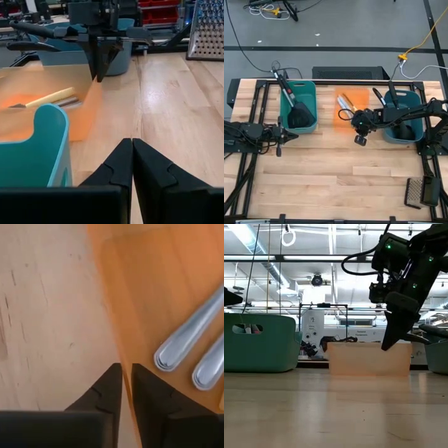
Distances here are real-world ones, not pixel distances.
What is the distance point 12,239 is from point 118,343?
0.427 feet

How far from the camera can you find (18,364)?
0.539 ft

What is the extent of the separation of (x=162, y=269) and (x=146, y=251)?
2.1 centimetres

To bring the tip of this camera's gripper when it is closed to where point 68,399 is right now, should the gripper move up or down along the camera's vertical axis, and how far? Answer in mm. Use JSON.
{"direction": "down", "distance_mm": 32}

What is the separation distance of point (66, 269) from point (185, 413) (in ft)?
0.499

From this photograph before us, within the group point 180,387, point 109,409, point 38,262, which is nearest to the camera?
point 109,409

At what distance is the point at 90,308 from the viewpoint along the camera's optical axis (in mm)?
167

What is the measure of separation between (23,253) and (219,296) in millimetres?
170

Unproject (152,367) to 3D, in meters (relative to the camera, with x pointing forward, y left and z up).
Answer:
(0.154, -0.031, -0.024)

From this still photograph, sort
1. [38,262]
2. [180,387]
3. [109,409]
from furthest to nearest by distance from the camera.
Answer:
[38,262] → [180,387] → [109,409]

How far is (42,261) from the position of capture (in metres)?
0.175

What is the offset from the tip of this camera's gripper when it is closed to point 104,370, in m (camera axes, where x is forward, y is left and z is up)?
(0.053, 0.015, -0.008)

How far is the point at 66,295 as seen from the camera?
170mm

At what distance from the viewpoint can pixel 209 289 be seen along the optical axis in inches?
6.58

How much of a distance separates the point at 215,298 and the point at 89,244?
4.52 inches

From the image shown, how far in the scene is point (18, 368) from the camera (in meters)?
0.164

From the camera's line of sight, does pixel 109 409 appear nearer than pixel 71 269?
Yes

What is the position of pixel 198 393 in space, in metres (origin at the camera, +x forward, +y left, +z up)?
(0.150, -0.064, -0.042)

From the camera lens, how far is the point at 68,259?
0.174m

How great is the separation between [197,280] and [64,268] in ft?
0.369

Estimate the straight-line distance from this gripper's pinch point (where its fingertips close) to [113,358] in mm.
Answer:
52

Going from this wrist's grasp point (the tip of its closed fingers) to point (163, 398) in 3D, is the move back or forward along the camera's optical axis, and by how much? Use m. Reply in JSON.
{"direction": "back", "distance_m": 0.042}

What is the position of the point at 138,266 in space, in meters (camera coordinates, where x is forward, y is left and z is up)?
(0.170, -0.023, 0.059)

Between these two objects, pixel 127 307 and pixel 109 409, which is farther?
pixel 127 307

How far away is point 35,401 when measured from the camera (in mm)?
162

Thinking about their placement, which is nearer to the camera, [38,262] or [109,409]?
[109,409]

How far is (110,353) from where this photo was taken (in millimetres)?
161
